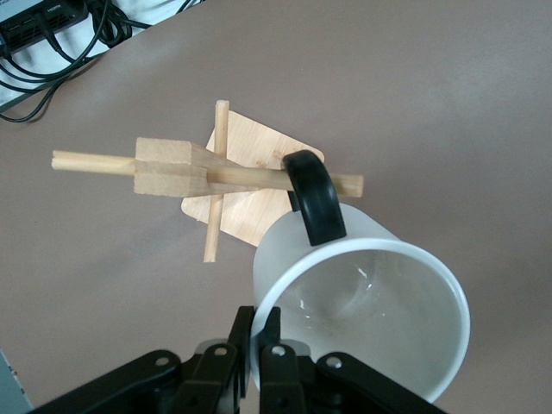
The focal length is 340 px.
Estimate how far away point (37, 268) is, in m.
0.51
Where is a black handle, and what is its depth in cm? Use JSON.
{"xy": [314, 200], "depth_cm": 13.7}
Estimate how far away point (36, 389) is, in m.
0.51
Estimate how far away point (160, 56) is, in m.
0.49
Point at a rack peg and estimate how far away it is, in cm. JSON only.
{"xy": [346, 183], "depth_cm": 22.3}
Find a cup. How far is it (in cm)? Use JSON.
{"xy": [370, 311], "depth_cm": 21.3}
